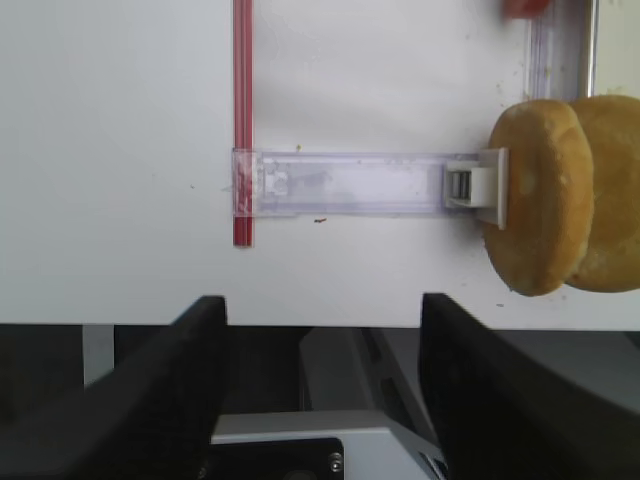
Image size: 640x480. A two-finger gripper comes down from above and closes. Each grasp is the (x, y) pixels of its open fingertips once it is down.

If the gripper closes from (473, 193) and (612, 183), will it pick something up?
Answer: Yes

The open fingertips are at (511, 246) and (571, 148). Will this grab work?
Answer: No

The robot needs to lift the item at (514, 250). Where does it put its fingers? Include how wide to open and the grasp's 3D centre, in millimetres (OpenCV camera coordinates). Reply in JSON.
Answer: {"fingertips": [[477, 150], [603, 243]], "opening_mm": 71, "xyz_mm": [97, -8, 217]}

